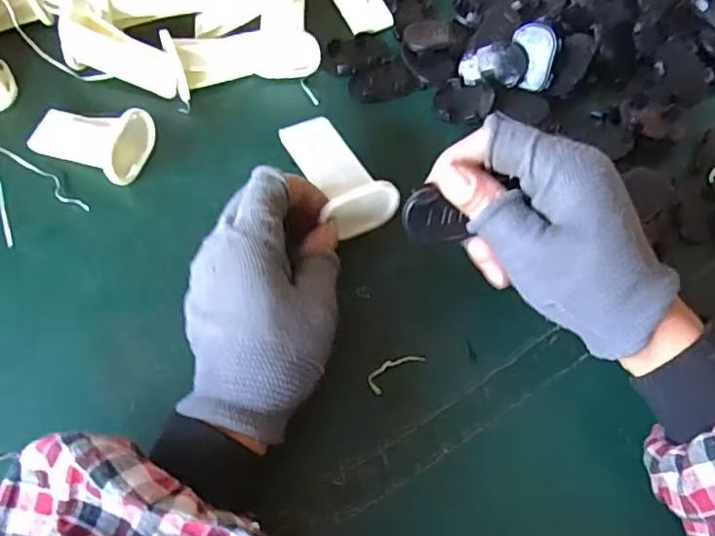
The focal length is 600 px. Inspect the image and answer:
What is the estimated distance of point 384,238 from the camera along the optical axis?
337mm

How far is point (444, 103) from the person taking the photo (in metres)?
0.404

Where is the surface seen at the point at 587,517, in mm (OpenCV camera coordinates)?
(115, 125, 298)

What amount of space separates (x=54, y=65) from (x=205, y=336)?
0.268 m

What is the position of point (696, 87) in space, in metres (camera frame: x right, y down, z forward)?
(0.225, -0.120, 0.400)

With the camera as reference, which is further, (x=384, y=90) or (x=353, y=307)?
(x=384, y=90)

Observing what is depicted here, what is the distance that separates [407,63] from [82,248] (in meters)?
0.247

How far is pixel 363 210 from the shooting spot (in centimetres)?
32.9

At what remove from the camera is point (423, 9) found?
443 mm

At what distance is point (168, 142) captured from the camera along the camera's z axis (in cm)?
40.0

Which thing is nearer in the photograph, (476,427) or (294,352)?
(294,352)

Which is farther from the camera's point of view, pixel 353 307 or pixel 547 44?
pixel 547 44

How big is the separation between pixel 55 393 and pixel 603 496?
29.7cm

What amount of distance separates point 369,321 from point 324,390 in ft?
0.148

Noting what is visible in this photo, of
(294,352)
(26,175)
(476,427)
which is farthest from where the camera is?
(26,175)

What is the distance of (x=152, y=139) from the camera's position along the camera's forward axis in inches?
15.56

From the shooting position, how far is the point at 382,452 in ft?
1.016

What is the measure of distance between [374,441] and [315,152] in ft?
0.553

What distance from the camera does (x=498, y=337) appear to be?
33.3 centimetres

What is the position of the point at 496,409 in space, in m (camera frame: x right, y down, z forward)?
(0.074, 0.075, 0.318)

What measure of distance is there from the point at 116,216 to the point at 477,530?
28.1 centimetres

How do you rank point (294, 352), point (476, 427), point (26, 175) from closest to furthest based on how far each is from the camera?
point (294, 352)
point (476, 427)
point (26, 175)

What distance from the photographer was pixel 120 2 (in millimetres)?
420
